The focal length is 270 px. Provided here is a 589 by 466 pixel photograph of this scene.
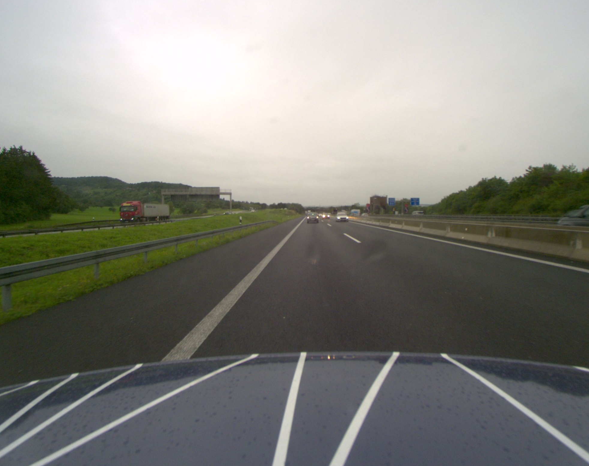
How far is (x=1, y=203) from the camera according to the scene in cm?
5216

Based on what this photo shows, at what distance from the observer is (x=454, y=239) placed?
13608 mm

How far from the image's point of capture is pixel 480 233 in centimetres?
1164

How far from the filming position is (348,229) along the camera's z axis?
77.8 feet

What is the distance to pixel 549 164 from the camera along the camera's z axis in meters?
60.6

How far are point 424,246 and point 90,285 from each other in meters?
12.0

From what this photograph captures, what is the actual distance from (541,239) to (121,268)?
13.4 metres

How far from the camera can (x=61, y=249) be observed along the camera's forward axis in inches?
428

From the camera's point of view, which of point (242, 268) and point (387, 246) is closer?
point (242, 268)

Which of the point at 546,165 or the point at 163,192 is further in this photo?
the point at 163,192

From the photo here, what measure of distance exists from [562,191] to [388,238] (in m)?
59.7

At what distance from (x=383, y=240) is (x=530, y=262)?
6.98 meters

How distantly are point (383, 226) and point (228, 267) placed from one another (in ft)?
68.2

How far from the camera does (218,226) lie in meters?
27.6

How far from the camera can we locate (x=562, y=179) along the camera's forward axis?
54.4 m

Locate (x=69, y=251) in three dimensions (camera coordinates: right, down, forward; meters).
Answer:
(-8.44, 0.65, 10.73)

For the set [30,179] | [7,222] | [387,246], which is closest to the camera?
[387,246]

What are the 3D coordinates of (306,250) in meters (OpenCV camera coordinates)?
(0.58, 0.73, 12.26)

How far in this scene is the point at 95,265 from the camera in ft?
22.3

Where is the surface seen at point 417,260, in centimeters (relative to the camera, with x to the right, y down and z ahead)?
(410, 89, 897)

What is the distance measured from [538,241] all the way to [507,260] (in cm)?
154

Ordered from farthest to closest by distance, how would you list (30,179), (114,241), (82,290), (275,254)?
(30,179) > (114,241) > (275,254) > (82,290)
